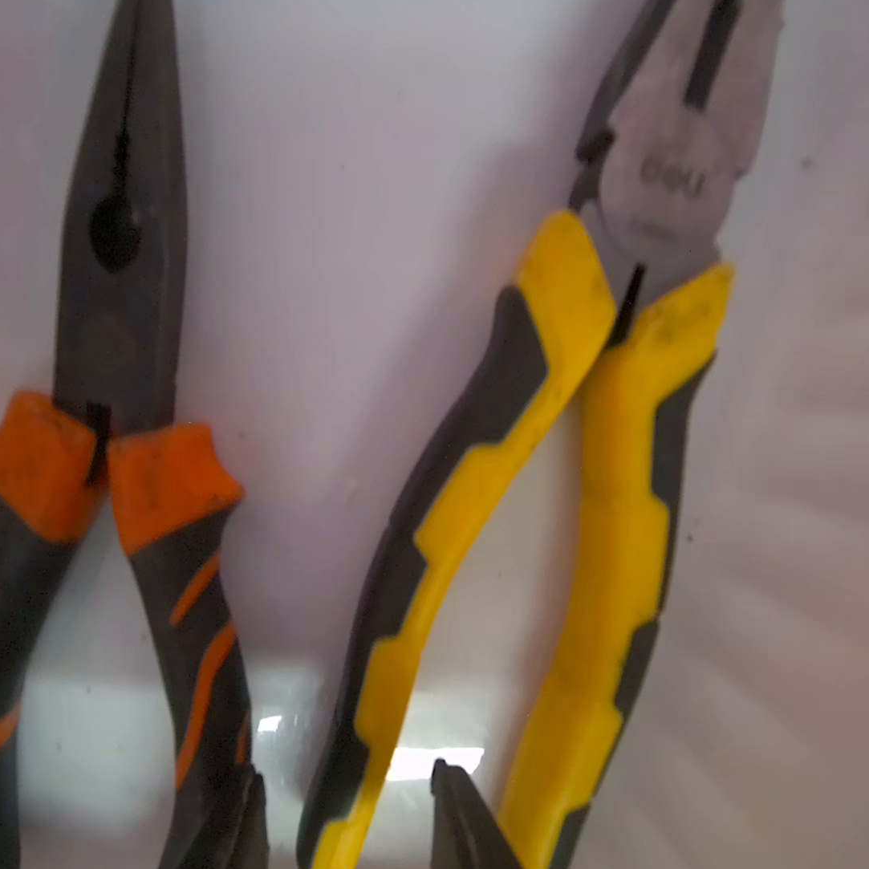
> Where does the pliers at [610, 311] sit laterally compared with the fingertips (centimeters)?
right: 3.7 cm
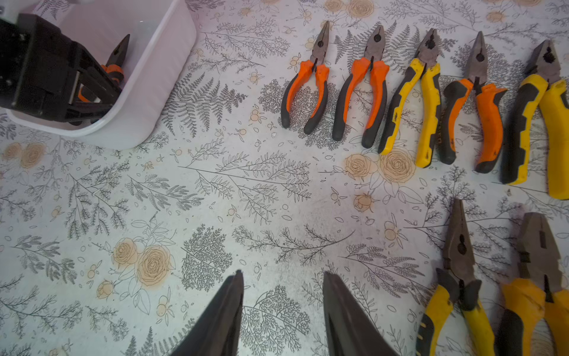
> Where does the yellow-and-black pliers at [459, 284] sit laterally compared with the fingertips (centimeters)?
right: 15.8 cm
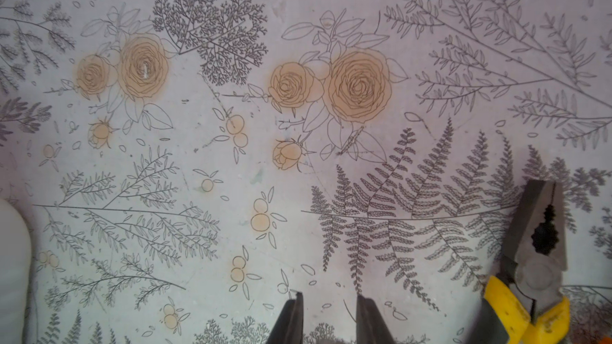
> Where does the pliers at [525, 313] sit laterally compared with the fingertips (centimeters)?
right: 9.6 cm
